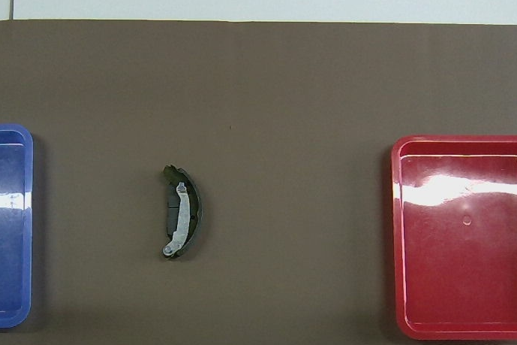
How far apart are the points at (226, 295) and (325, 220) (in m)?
0.206
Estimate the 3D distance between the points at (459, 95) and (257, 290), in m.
0.483
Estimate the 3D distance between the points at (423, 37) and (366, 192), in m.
0.292
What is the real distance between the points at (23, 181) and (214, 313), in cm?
38.6
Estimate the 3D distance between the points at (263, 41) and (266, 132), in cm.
16.1
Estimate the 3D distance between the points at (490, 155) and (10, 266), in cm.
82.2
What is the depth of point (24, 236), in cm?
84.2
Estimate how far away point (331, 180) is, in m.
0.874
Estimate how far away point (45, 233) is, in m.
0.858
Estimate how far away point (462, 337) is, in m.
0.811
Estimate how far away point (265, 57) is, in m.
0.892
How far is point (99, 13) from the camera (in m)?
0.907
